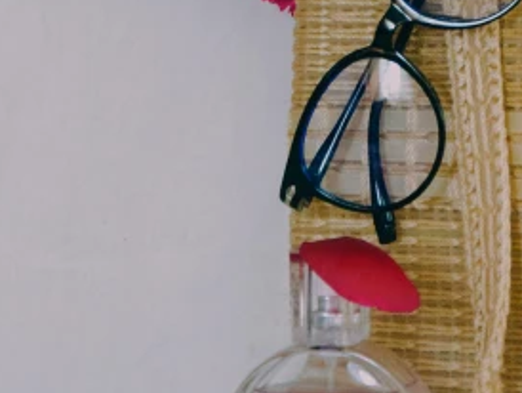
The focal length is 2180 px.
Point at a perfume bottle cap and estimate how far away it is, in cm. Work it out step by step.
Position in the image: (324, 313)
Opposite edges: (292, 254), (355, 344)
Apparent size = √((355 − 292)² + (344 − 254)²) = 110 px
Real size ≈ 3.8 cm
Distance from the camera = focal length × real size / apparent size = 2180 × 3.8 / 110 = 75.3 cm
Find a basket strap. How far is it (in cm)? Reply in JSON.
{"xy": [488, 245], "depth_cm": 74.6}
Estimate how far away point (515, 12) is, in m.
0.761
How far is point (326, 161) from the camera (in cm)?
77.7
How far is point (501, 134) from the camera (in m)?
0.746
